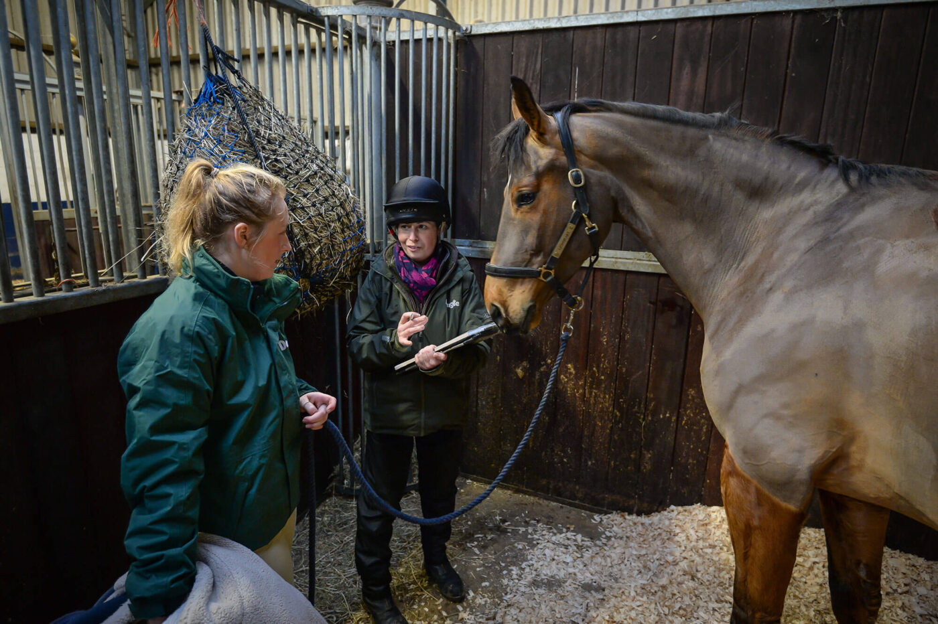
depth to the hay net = 1.9 m.
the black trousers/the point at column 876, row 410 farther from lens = The black trousers.
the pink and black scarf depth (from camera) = 2.2 m.
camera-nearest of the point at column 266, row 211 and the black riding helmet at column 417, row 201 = The point at column 266, row 211.
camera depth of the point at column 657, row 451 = 2.9 m.
